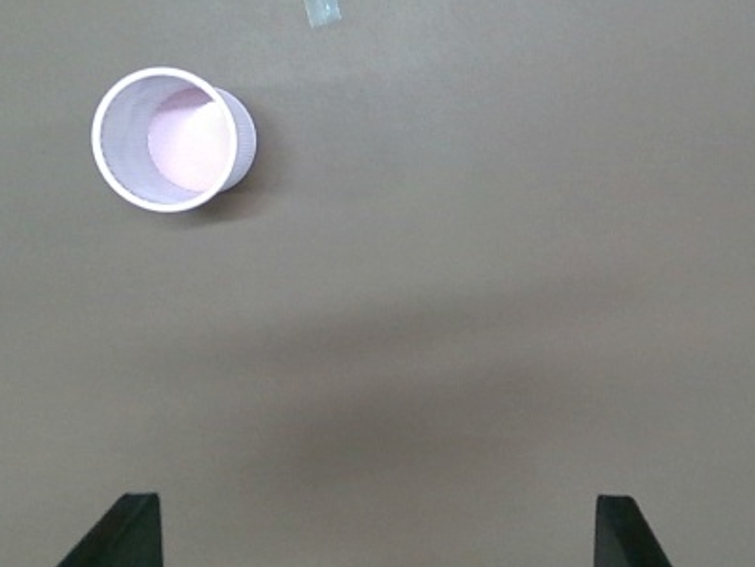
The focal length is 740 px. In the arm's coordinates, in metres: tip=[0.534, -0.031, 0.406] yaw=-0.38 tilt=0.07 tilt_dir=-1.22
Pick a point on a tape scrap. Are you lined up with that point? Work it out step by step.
Tape scrap: at (319, 2)
Where the gripper would land: (388, 240)
Gap right in the picture ~ -0.047 m
Gap up in the picture ~ 0.178 m
Picture right, in the arm's axes = (cos(yaw), sin(yaw)) = (cos(-0.38), sin(-0.38)) = (0.929, -0.371)
Picture up, in the arm's axes = (-sin(yaw), cos(yaw)) = (0.371, 0.929)
Move = gap right * picture right + gap up * picture up = -0.047 * (0.929, -0.371) + 0.178 * (0.371, 0.929) = (0.022, 0.183) m
Goal = tip + move = (0.534, -0.031) + (0.022, 0.183) = (0.556, 0.152) m
Distance to move = sqrt(0.022**2 + 0.183**2) = 0.184 m
Lined up (within 0.02 m)? 0.184 >= 0.02, so no
